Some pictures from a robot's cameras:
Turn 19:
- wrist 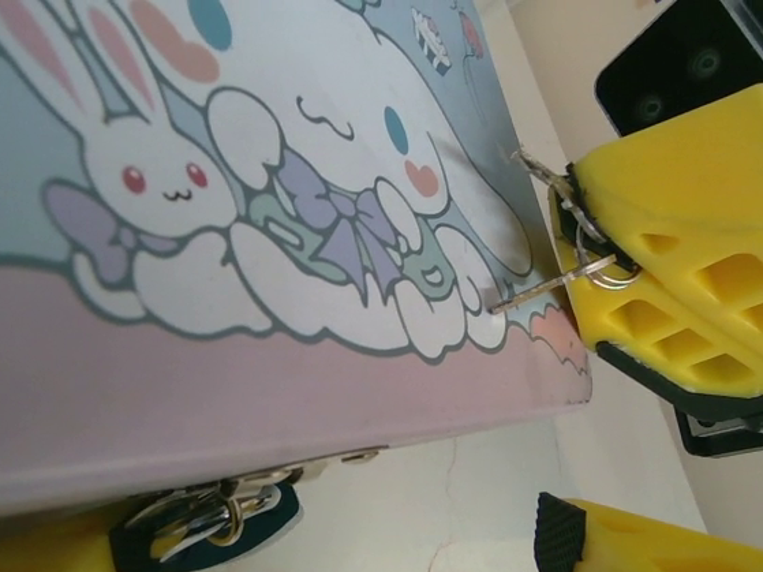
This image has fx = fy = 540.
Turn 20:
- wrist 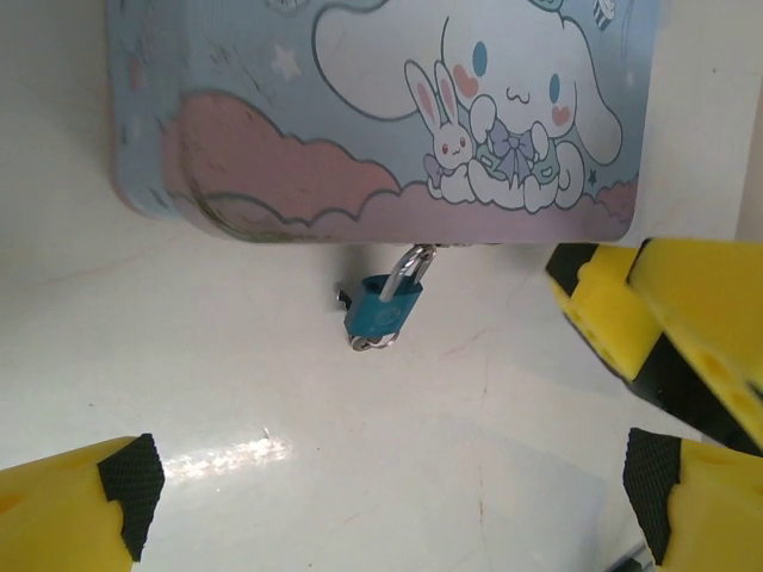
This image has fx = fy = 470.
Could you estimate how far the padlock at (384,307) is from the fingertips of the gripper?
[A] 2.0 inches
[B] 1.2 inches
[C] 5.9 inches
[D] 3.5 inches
[D] 3.5 inches
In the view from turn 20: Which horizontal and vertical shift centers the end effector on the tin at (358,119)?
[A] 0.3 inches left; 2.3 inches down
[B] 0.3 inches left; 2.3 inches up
[B] 0.3 inches left; 2.3 inches up
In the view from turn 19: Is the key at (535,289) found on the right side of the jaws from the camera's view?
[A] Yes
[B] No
[A] Yes
